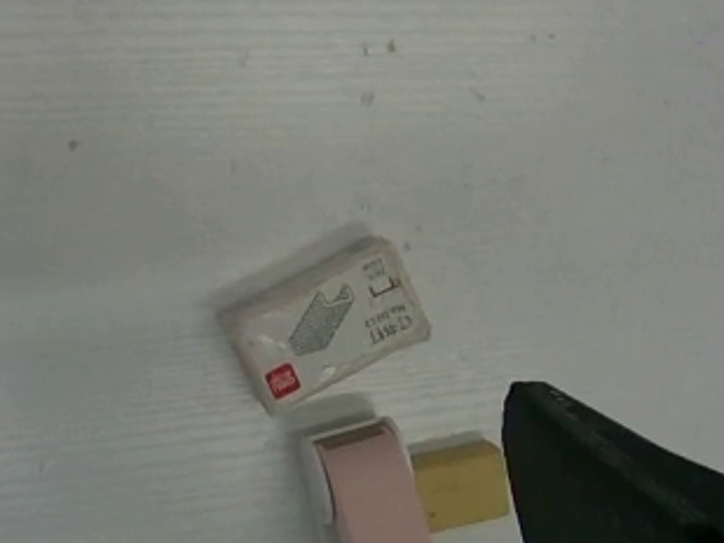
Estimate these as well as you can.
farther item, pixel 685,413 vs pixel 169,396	pixel 685,413
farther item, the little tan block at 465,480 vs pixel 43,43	the little tan block at 465,480
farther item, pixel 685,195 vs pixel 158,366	pixel 685,195
